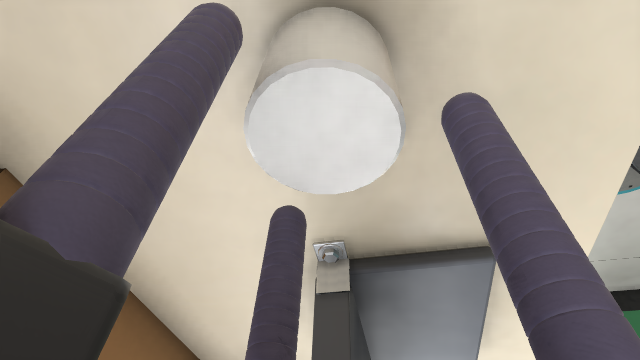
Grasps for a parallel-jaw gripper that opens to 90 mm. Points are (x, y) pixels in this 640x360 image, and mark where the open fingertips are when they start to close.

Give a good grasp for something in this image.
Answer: [[231, 92], [422, 100]]

